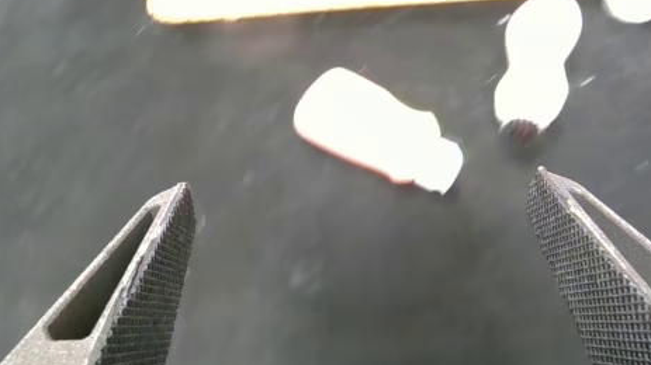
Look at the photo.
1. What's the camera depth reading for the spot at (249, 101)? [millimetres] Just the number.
355
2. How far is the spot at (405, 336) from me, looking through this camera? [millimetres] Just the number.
253
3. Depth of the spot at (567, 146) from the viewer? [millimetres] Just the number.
328
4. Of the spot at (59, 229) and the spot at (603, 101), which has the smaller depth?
spot at (59, 229)
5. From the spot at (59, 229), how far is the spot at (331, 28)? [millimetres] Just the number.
266
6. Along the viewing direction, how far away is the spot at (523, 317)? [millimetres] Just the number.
253
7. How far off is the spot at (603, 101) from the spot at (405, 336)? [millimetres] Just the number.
248
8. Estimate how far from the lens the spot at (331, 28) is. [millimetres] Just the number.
403
